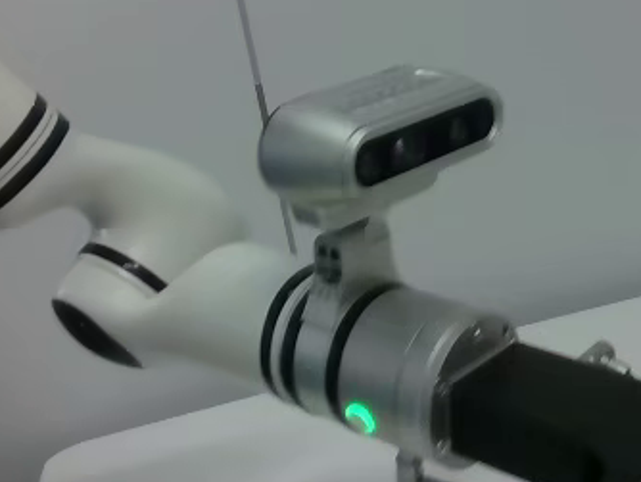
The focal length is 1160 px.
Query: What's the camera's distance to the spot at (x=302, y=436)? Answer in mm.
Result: 800 mm
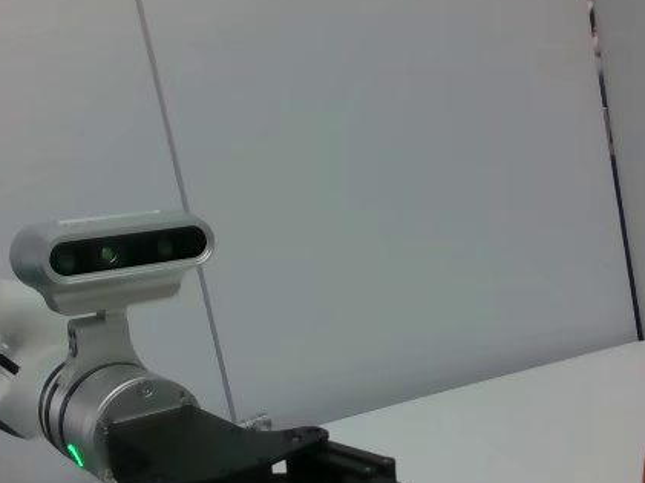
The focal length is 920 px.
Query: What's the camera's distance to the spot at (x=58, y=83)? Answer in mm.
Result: 821 mm
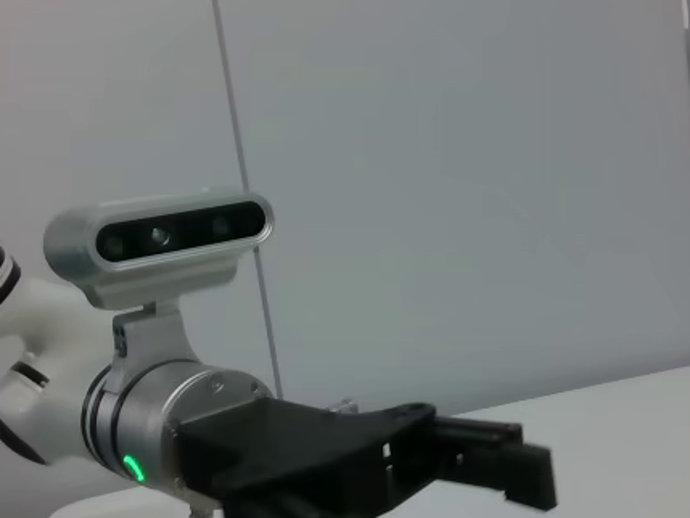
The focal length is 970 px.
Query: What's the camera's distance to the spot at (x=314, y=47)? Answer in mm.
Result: 839 mm
